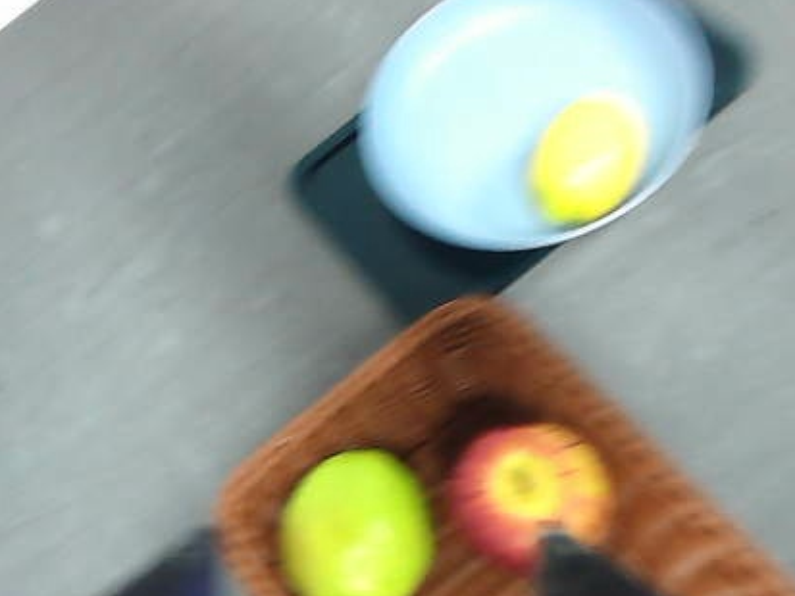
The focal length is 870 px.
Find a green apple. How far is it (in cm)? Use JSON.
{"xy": [357, 543], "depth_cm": 41.1}
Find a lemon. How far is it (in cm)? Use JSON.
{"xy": [588, 162], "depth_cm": 48.3}
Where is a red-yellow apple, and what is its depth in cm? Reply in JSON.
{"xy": [524, 481], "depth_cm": 40.1}
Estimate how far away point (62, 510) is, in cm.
55.7
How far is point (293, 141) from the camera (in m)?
0.613
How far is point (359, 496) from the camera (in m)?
0.421
